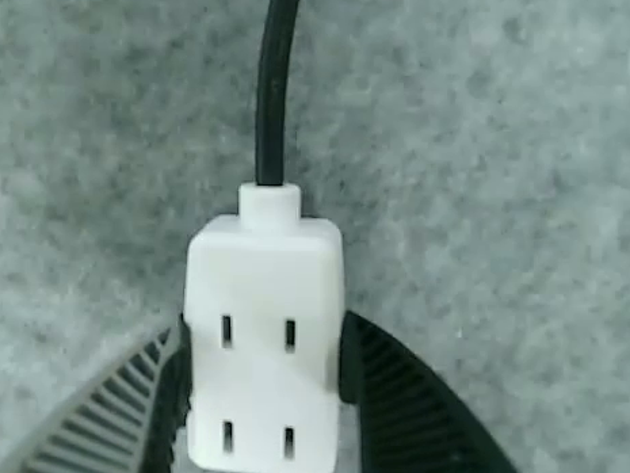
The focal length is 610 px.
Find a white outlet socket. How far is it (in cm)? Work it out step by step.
Pixel: (263, 290)
Endpoints: (189, 327), (341, 335)
Apparent size = √((341 - 189)² + (335 - 327)²) = 152 px
Real size ≈ 2.8 cm
Depth = focal length × real size / apparent size = 610 × 2.8 / 152 = 11.2 cm
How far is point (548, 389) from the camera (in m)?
0.132
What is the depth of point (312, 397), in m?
0.112
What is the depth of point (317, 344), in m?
0.110
